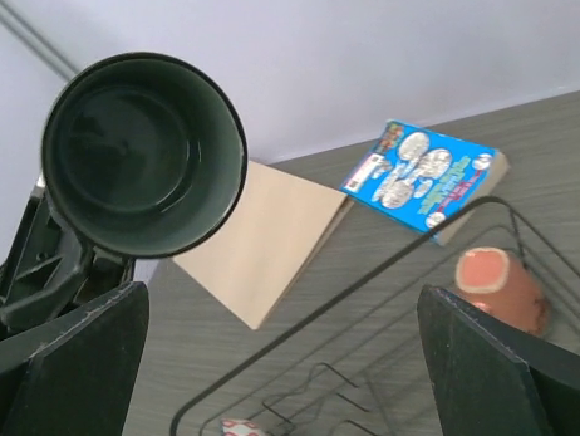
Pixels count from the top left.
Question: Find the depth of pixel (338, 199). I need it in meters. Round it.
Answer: The depth is 0.72 meters.

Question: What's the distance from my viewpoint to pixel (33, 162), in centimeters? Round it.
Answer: About 81 centimeters.

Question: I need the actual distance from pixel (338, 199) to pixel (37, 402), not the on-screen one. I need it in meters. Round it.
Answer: It's about 0.64 meters.

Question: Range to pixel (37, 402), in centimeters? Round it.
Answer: About 8 centimeters from the camera.

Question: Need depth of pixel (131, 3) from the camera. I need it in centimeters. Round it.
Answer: 73 centimeters from the camera.

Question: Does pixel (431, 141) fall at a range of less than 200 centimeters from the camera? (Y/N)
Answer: Y

